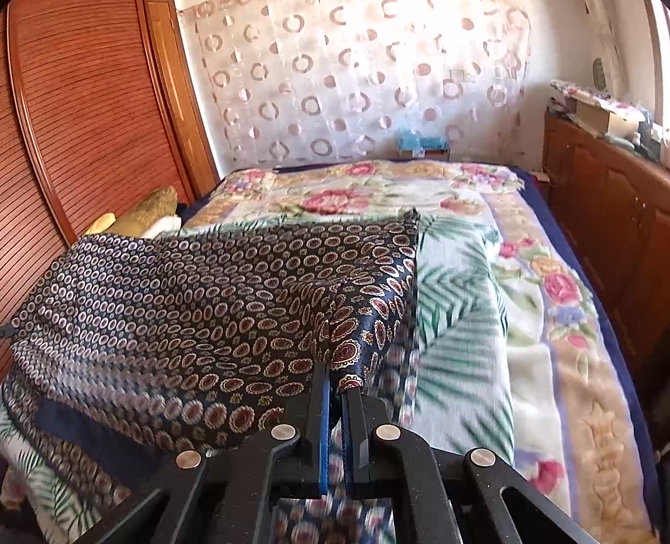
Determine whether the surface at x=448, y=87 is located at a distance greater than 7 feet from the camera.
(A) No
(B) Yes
(A) No

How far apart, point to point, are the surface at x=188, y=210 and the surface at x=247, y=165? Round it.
4 feet

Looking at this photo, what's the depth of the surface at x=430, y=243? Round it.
1 foot

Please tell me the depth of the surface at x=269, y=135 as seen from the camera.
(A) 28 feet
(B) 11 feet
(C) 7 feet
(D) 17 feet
(C) 7 feet

